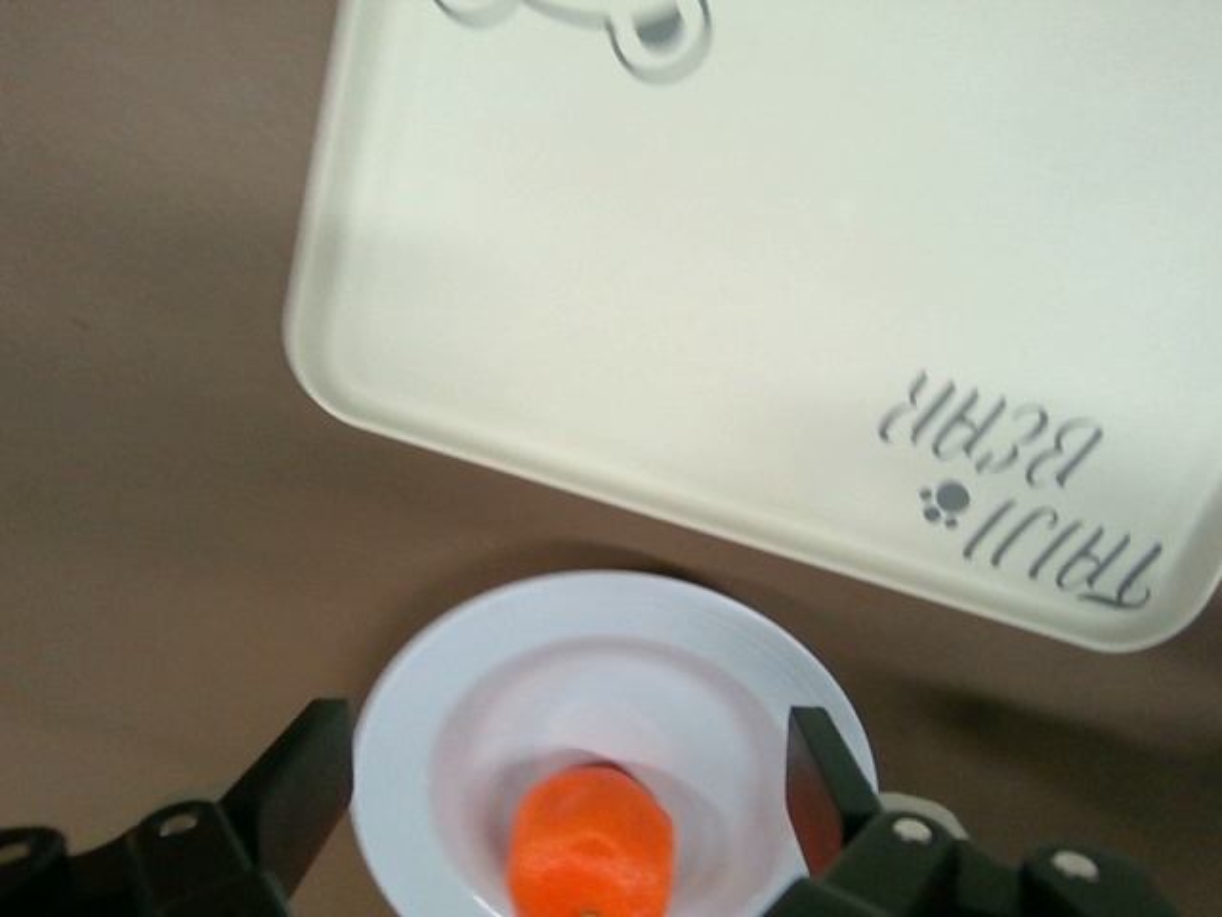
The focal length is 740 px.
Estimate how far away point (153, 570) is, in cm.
33.1
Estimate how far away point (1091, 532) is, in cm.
29.6
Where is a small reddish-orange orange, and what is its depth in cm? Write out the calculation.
Pixel: (592, 849)
Opposite edges: (508, 840), (674, 840)
Span in pixels = 674 - 508 = 166 px
Actual span ≈ 7.0 cm
Depth = focal length × actual span / span in pixels = 740 × 7.0 / 166 = 31.2 cm
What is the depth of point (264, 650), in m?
0.34
